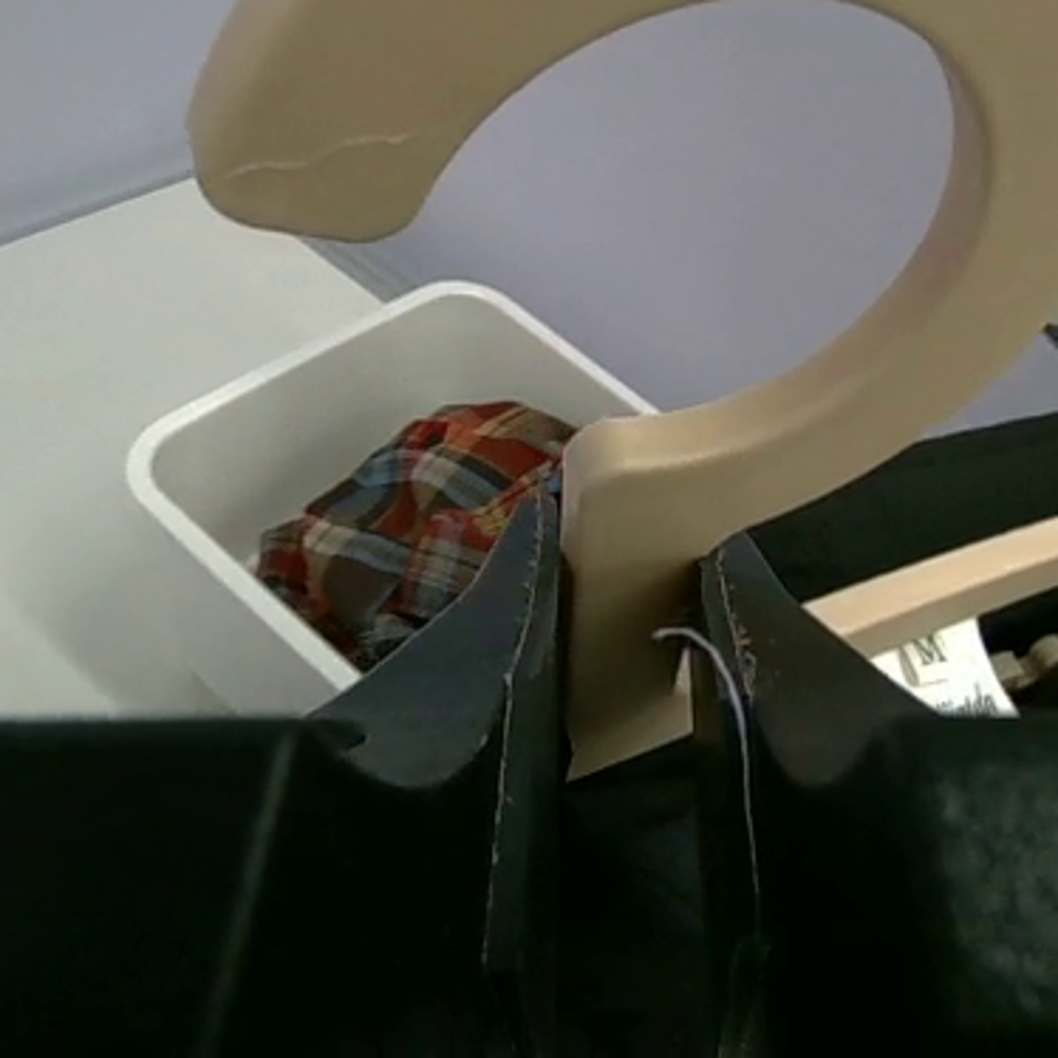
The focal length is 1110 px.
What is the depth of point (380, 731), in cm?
7.4
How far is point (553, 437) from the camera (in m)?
0.644
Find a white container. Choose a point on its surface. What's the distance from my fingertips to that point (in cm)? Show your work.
Where the fingertips would meet: at (640, 532), depth ≈ 14.9 cm
White container: at (219, 471), depth ≈ 60.7 cm
Ahead = object depth − fingertip depth = 60.7 − 14.9 = 45.8 cm
Right of the fingertips ≈ -23.8 cm
Down from the fingertips ≈ 2.6 cm
Total distance = √(ahead² + right² + down²) = √(45.8² + (-23.8)² + 2.6²) = 51.7 cm
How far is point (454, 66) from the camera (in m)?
0.074
